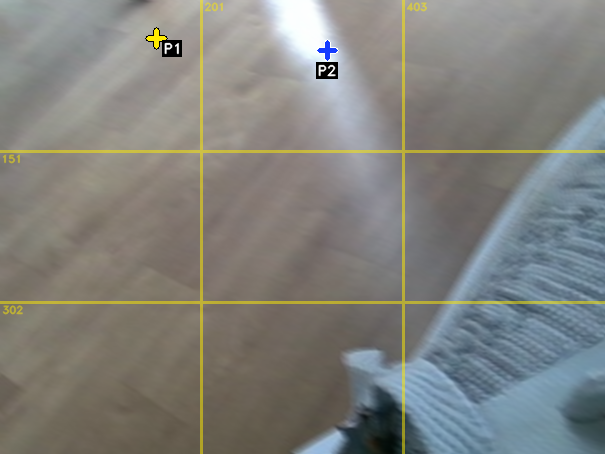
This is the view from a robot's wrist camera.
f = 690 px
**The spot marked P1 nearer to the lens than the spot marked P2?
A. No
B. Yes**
A

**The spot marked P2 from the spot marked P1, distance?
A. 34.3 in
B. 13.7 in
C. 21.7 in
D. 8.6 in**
B

